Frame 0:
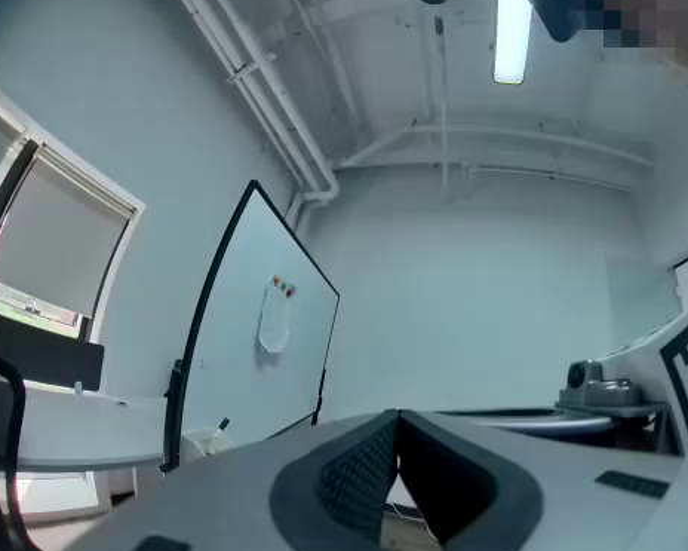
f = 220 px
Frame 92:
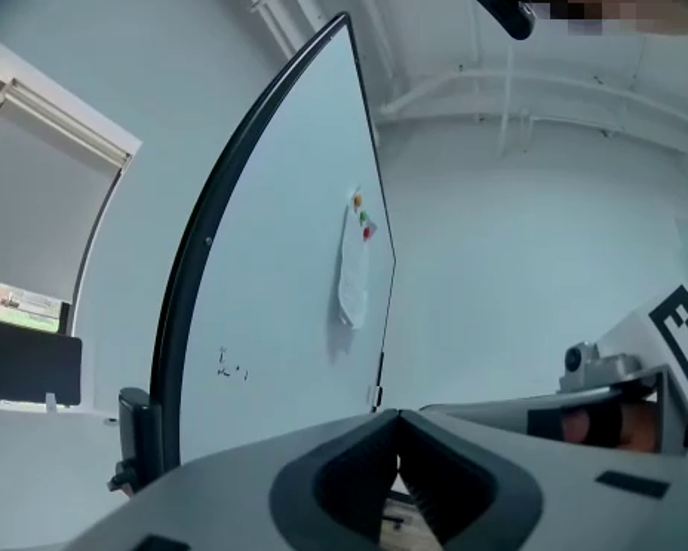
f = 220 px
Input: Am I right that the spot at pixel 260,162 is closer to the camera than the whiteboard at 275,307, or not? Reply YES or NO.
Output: YES
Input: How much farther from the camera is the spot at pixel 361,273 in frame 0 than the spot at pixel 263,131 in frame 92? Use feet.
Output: 6.6 feet
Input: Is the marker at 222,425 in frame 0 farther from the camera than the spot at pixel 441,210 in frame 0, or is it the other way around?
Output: The spot at pixel 441,210 in frame 0
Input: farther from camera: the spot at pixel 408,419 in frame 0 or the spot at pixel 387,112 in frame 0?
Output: The spot at pixel 387,112 in frame 0
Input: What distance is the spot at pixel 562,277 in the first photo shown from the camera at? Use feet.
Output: 4.8 feet
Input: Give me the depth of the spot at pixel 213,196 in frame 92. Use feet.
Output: 0.5 feet
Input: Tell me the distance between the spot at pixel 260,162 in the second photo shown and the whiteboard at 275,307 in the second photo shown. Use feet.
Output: 0.5 feet
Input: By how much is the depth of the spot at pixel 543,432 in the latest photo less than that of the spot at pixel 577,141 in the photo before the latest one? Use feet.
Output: 4.1 feet
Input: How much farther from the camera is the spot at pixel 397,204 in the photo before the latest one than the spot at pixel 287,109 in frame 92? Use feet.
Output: 7.3 feet
